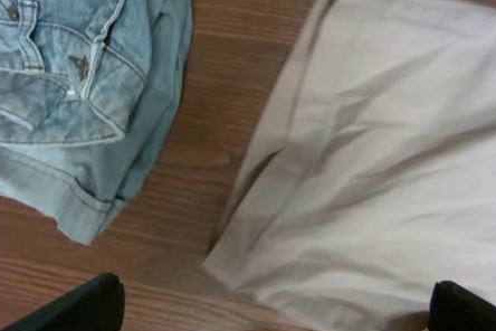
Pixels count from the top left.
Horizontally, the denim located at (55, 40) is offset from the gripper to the left.
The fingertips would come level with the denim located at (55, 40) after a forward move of 7.8 inches.
